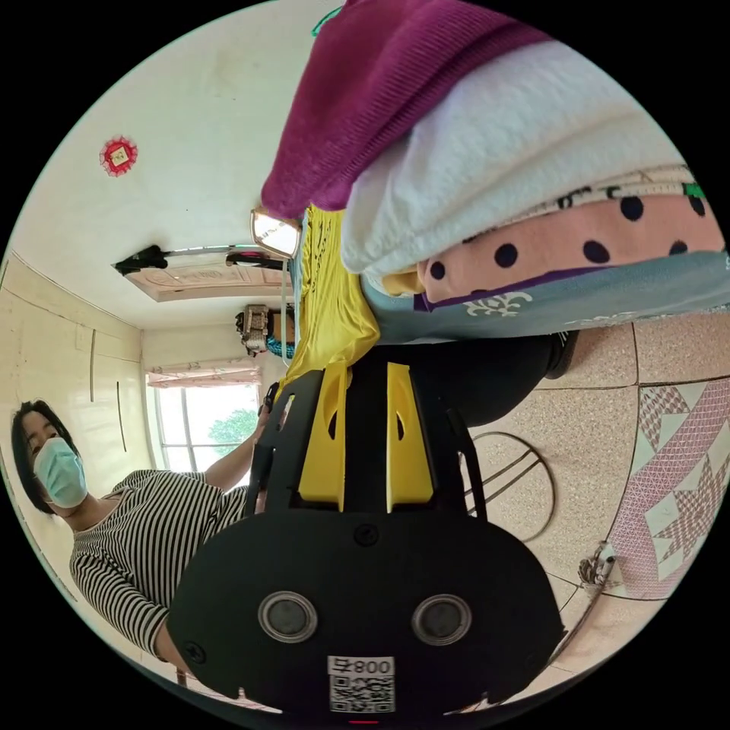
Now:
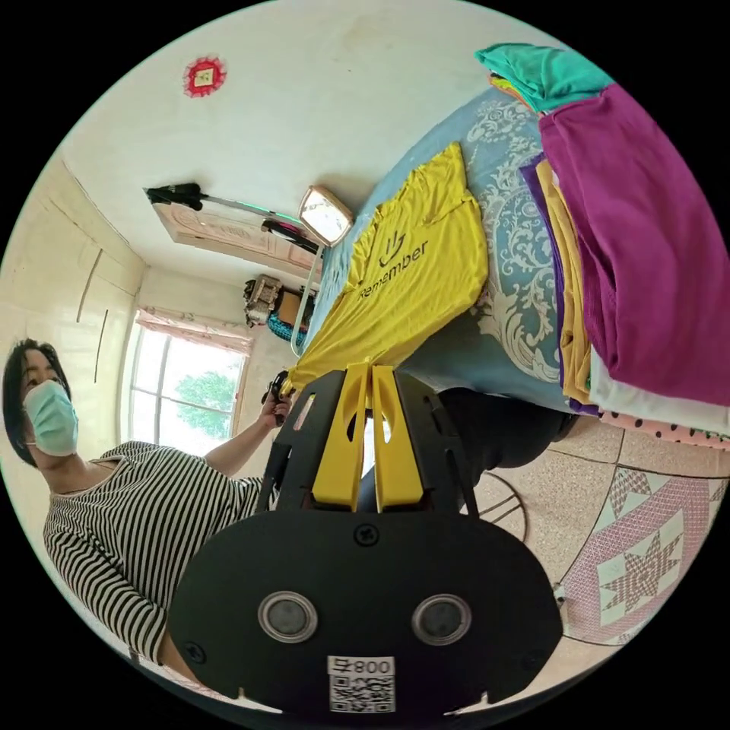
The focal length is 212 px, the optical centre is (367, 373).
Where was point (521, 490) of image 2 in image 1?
[536, 444]
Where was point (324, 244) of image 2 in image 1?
[286, 258]
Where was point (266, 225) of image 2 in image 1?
[230, 259]
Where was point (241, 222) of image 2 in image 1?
[209, 264]
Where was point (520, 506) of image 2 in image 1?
[540, 461]
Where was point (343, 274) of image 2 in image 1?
[301, 279]
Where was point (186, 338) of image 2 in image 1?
[198, 384]
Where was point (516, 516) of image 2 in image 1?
[539, 473]
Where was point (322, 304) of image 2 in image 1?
[297, 313]
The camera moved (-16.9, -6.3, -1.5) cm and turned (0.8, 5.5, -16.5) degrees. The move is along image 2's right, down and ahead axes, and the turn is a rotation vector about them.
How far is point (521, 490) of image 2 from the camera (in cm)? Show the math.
Match in image 1: (536, 444)
Lens distortion: too large to triangulate
Estimated depth ≈ 60.7 cm
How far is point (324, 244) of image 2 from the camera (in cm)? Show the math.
Match in image 1: (286, 258)
Lens distortion: too large to triangulate
Estimated depth ≈ 149.2 cm
